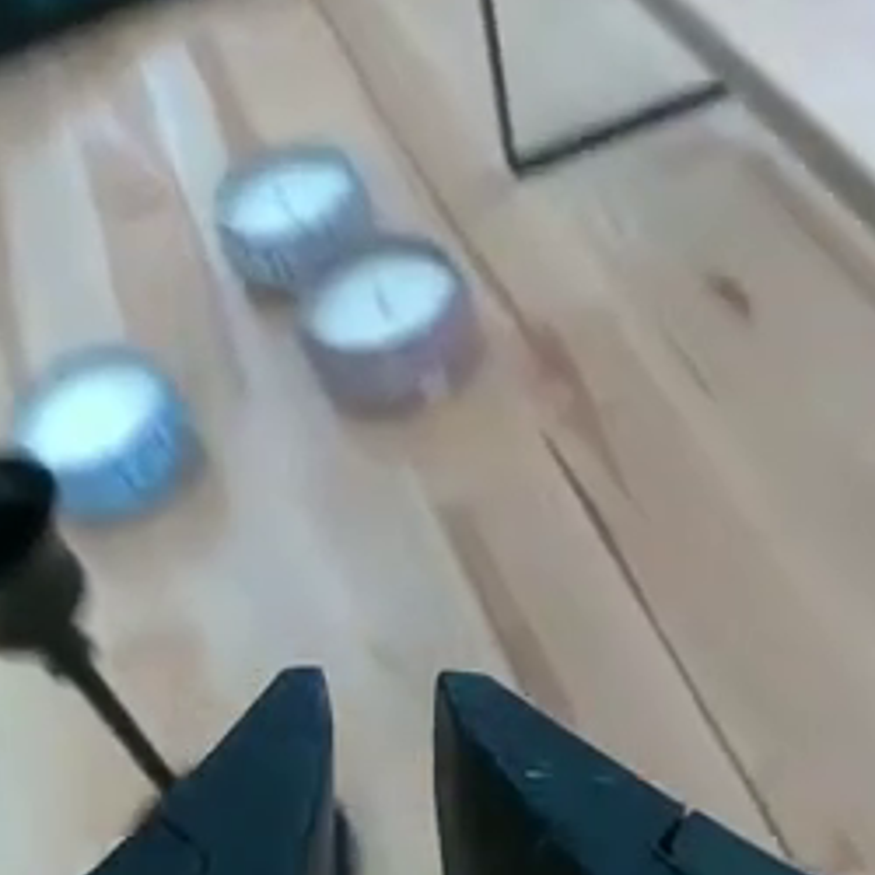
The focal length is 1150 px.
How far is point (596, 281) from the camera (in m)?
0.423
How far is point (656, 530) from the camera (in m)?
0.354
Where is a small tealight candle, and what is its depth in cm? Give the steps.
Position in the image: (288, 197)
Opposite edges: (224, 251), (362, 182)
Size in pixels = √((362 - 224)² + (251 - 182)²) = 154 px
Actual size ≈ 5.9 cm
Depth = focal length · actual size / size in pixels = 1150 · 5.9 / 154 = 44.1 cm
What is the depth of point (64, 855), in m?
0.340
